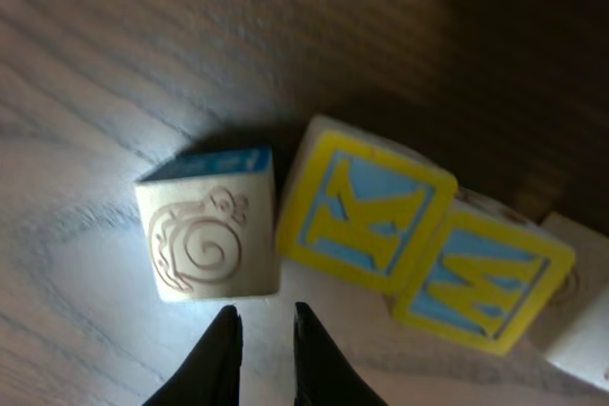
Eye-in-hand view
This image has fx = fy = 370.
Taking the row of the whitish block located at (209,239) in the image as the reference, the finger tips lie below it.
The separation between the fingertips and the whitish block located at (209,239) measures 3 cm.
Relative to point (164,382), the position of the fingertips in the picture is higher.
